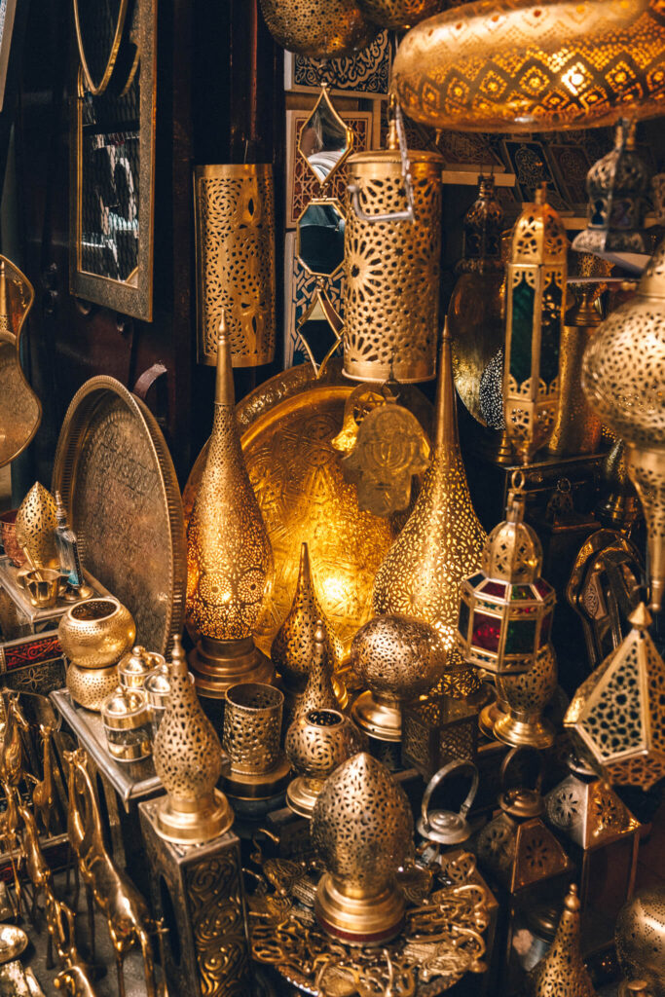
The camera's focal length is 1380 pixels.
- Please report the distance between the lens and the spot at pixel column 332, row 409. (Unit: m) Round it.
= 1.9
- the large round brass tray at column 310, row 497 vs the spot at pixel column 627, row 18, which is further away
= large round brass tray at column 310, row 497
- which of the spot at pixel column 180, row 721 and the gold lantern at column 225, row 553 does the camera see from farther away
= gold lantern at column 225, row 553
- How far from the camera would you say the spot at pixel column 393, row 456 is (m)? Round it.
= 1.7
